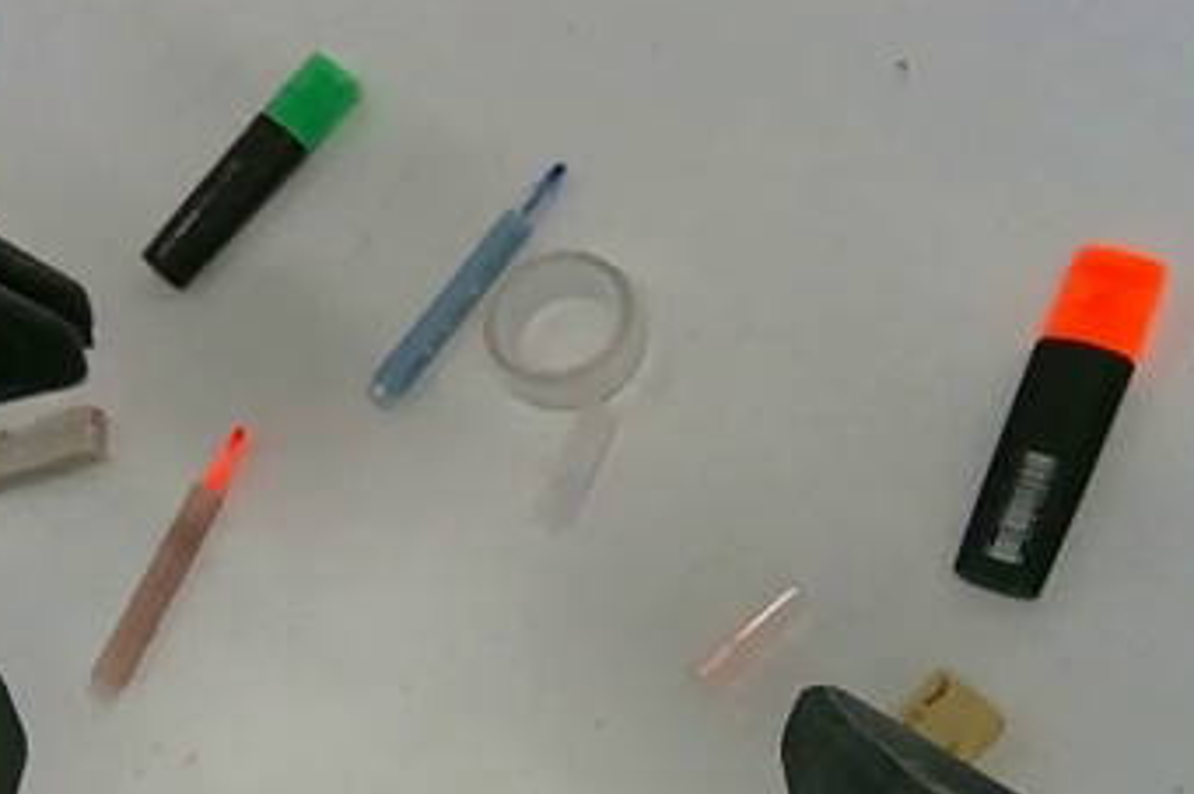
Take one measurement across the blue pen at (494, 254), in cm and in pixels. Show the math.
Real size: about 10.8 cm
Endpoints: (376, 401), (565, 167)
Size in the image = sqrt((565 - 376)^2 + (401 - 167)^2) = 301 px
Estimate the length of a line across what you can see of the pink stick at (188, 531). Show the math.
Real size: about 10.6 cm
Endpoints: (100, 694), (243, 430)
Size in the image = sqrt((243 - 100)^2 + (694 - 430)^2) = 300 px
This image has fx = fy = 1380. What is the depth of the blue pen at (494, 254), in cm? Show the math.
Distance from the camera = focal length * real size / size in the image = 1380 * 10.8 / 301 = 49.5 cm
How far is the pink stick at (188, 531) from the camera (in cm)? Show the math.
Distance from the camera = focal length * real size / size in the image = 1380 * 10.6 / 300 = 48.8 cm
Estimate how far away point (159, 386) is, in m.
0.518
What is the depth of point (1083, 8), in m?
0.440
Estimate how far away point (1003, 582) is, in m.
0.375
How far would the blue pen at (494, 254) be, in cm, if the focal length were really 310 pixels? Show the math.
Distance from the camera = focal length * real size / size in the image = 310 * 10.8 / 301 = 11.1 cm
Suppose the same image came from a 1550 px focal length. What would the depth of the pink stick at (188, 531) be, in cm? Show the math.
Distance from the camera = focal length * real size / size in the image = 1550 * 10.6 / 300 = 54.8 cm
